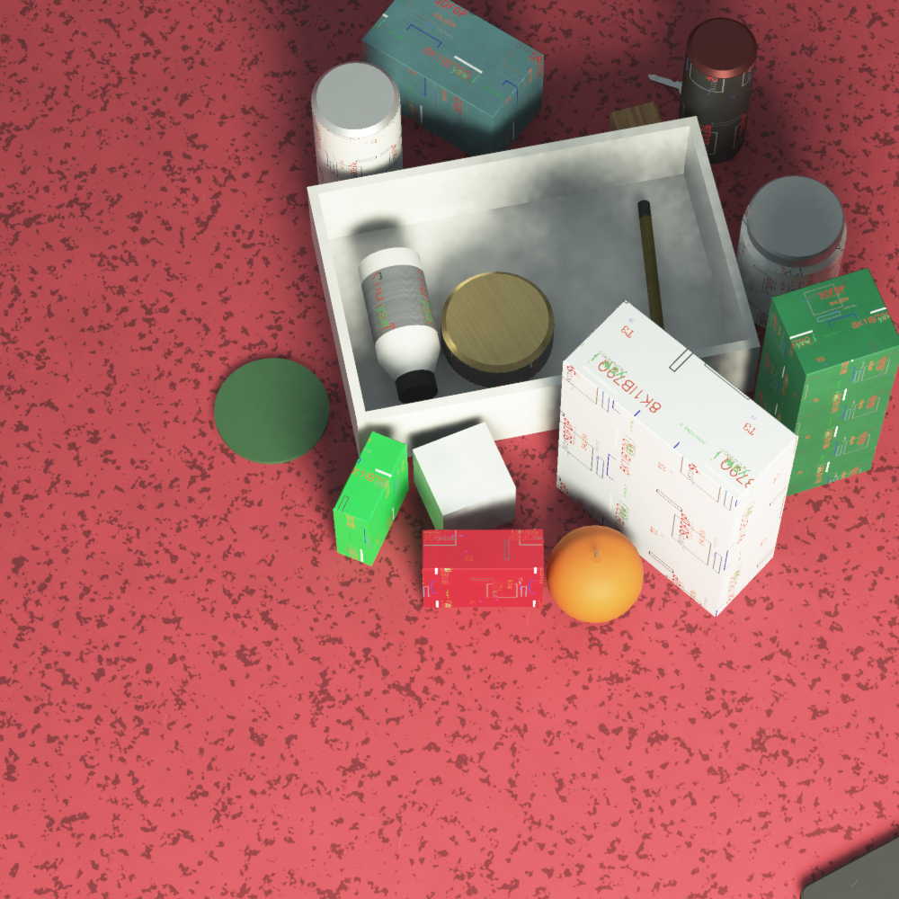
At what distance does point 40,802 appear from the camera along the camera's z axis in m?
2.26

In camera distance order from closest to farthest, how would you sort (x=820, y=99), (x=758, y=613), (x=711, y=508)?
1. (x=711, y=508)
2. (x=758, y=613)
3. (x=820, y=99)

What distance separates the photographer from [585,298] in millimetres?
2423

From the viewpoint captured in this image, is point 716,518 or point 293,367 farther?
point 293,367

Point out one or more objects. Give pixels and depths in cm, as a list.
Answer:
- box (371, 498): 227.0 cm

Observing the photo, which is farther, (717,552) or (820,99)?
(820,99)

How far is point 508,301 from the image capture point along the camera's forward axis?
2.38 meters

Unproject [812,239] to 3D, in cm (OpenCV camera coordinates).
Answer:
(26.4, -15.3, 231.4)

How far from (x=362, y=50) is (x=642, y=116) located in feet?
0.73

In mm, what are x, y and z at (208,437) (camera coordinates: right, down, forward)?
(-181, -9, 2379)

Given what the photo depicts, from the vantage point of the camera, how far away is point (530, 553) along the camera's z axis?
225.9 centimetres

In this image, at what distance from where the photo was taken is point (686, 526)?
2226 mm

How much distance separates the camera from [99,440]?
2.38 metres

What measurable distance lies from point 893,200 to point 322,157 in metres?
0.44

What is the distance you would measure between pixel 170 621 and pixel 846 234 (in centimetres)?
57.1

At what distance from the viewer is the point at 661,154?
243.4 centimetres

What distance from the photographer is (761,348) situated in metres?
2.41

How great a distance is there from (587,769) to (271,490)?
0.32m
